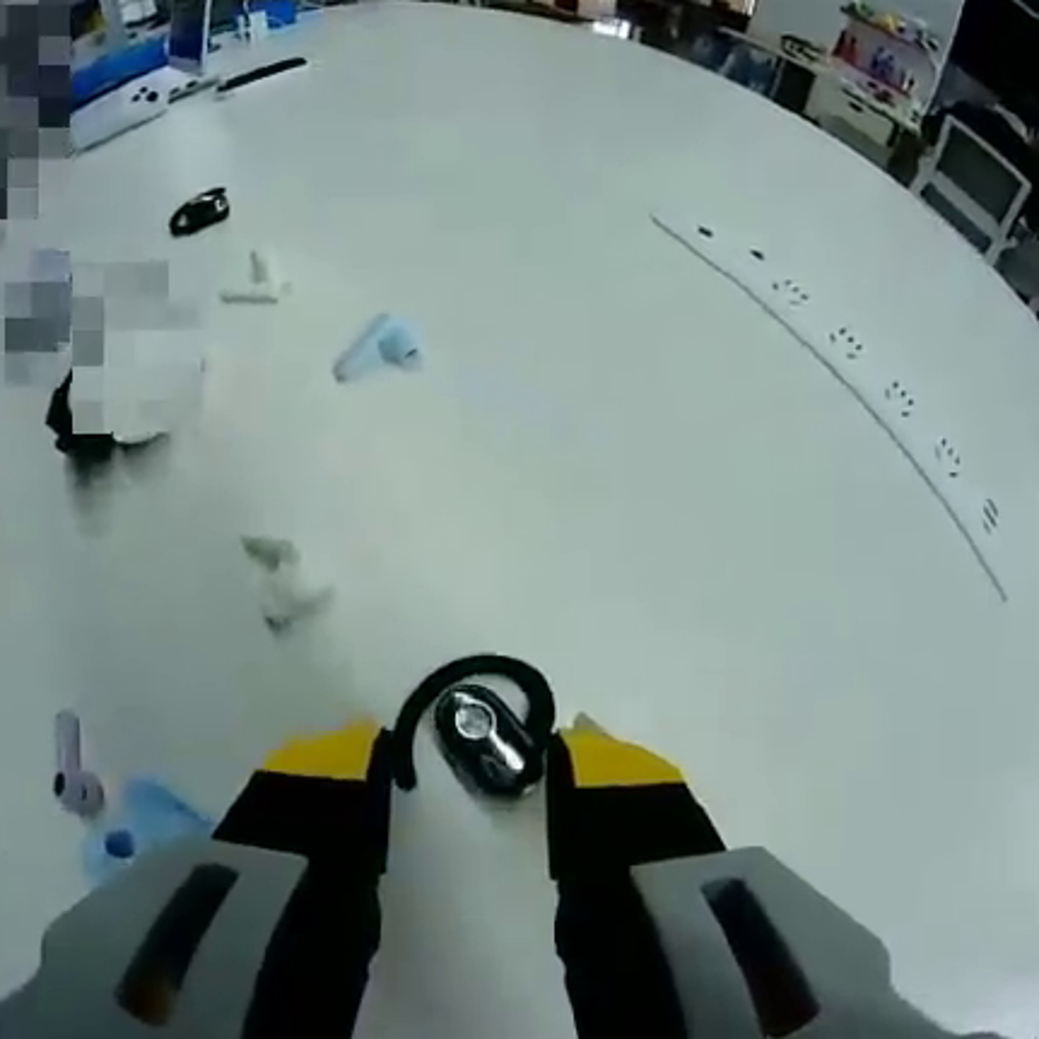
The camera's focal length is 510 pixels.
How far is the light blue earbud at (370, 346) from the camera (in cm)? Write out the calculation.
Actual size: about 2.7 cm
Edges: (343, 353), (414, 337)
Size in pixels = sqrt((414 - 343)^2 + (353 - 337)^2) = 73 px
Distance = focal length * actual size / size in pixels = 510 * 2.7 / 73 = 18.9 cm
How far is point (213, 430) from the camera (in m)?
0.169
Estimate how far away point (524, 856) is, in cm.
10.8
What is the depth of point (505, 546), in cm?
15.2
